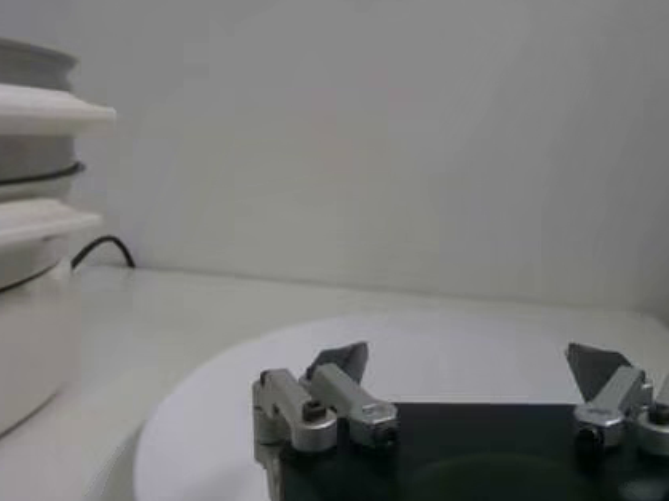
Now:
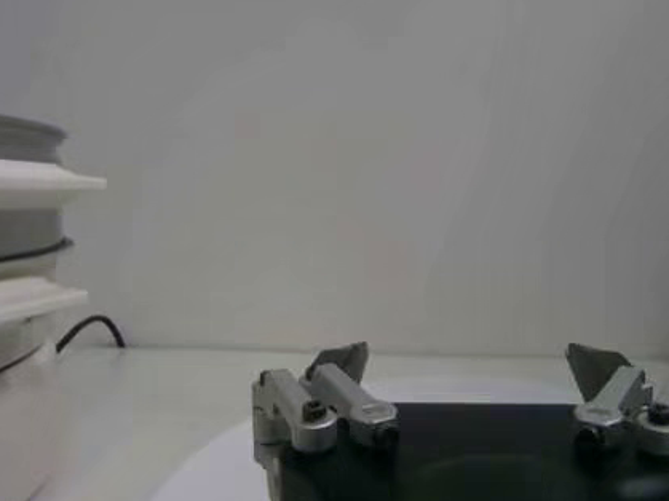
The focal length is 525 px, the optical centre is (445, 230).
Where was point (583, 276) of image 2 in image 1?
[577, 228]
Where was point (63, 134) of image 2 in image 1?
[73, 62]
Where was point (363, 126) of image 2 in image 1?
[369, 66]
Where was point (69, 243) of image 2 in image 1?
[82, 167]
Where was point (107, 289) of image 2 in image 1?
[117, 212]
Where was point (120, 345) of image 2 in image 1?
[130, 265]
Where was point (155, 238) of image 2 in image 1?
[163, 166]
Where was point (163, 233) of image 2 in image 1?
[171, 161]
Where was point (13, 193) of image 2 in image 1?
[27, 120]
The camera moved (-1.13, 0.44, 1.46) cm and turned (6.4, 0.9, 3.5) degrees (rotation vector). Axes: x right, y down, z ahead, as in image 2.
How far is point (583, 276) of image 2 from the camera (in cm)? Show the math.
Match in image 1: (577, 228)
Lens distortion: small
Without the rotation = (577, 228) rotated by (-6.4, -0.9, -3.5) degrees = (570, 279)
Disparity in x = 570 − 583 = -13 px
Pixels from centre = 570 − 445 = 125 px
Depth = (focal length × move right − pixels from centre × move ahead) / disparity = (525 × (-1.13) − 125 × 1.46) / (-13) = (-593.25 − 182.5) / (-13) = -775.75 / (-13) = 59.7 cm
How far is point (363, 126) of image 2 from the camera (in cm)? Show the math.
Match in image 1: (369, 66)
Lens distortion: small
Without the rotation = (369, 66) rotated by (-6.4, -0.9, -3.5) degrees = (355, 133)
Disparity in x = 355 − 363 = -8 px, too small to triangulate
Depth ≈ 57.4 cm
